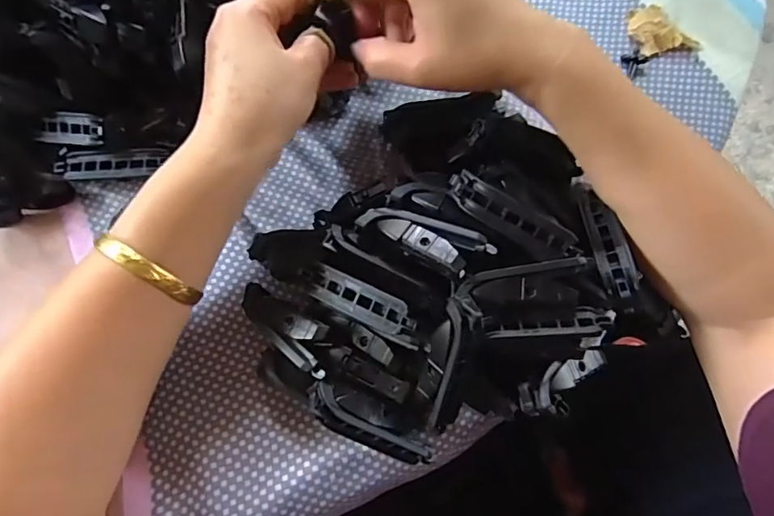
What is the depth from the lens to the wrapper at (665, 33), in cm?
35.3
